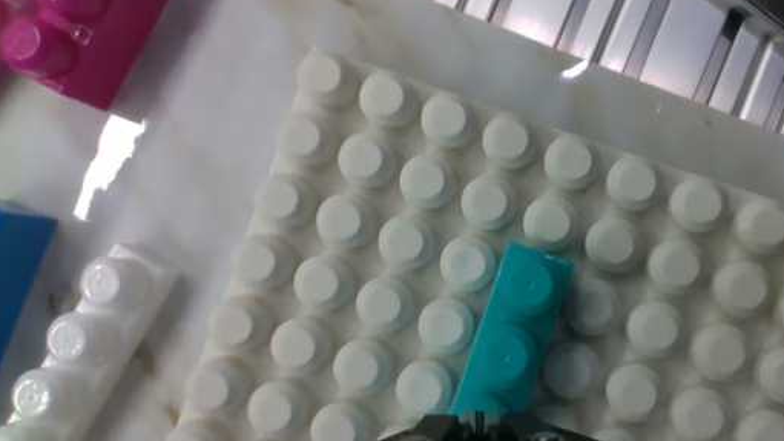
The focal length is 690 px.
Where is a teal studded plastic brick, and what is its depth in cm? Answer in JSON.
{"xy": [513, 335], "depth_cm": 30.2}
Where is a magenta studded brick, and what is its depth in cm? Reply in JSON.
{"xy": [74, 23], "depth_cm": 34.1}
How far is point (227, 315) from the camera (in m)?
0.338
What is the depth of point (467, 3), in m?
0.384
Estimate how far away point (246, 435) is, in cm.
34.5
